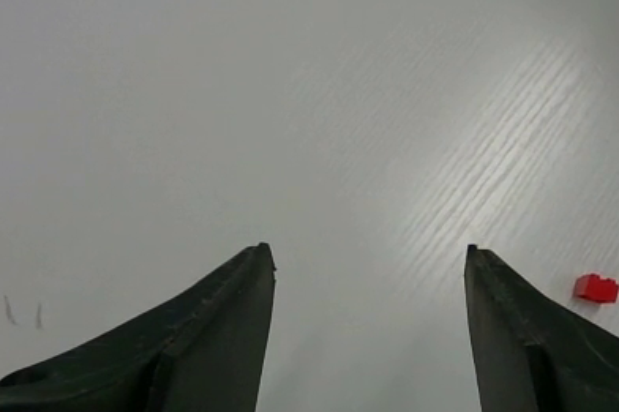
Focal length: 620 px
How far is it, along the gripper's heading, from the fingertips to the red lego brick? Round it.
about 7 centimetres
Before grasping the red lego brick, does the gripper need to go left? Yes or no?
no
